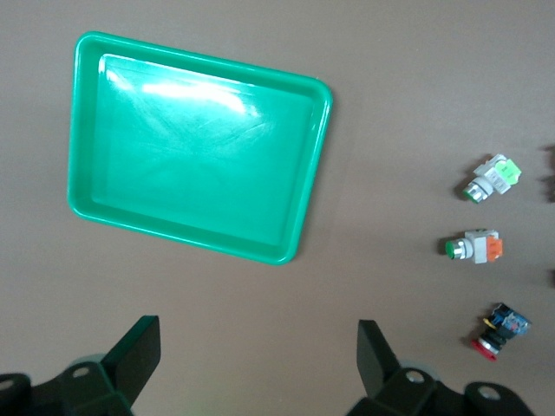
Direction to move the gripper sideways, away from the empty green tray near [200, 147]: right.
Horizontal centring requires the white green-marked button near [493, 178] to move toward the left.
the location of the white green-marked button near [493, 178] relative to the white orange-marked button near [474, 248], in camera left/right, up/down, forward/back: 0.010 m to the right, 0.091 m up and 0.024 m back
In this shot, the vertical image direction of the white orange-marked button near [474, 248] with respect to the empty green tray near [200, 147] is down.
